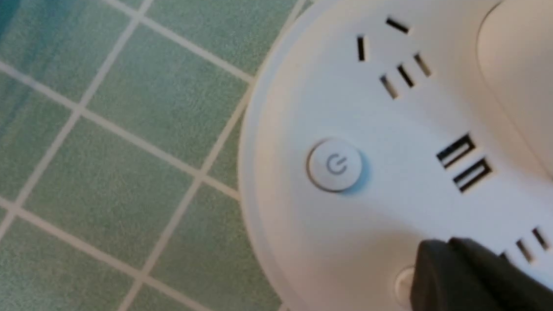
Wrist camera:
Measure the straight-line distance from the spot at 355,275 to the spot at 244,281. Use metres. Around 0.043 m
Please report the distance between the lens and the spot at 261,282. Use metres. Around 0.151 m
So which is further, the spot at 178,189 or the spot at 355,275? The spot at 178,189
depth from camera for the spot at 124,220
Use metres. Around 0.149 m
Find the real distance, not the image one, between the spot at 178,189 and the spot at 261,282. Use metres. Around 0.043 m
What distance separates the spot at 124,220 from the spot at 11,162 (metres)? Around 0.041 m
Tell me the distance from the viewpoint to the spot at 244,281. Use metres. Around 0.150 m
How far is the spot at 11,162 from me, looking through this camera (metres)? Around 0.148 m
